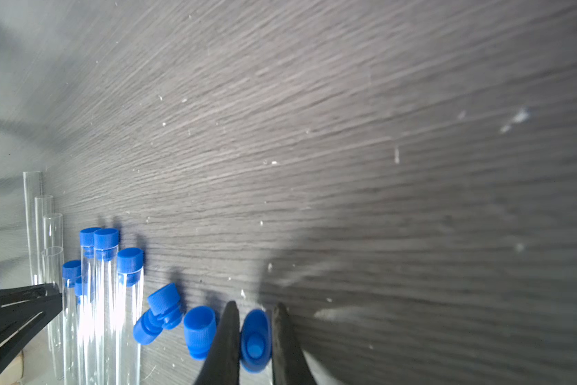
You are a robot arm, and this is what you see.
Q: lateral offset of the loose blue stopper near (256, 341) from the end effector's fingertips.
0.003 meters to the left
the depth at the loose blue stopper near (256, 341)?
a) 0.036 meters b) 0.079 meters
b
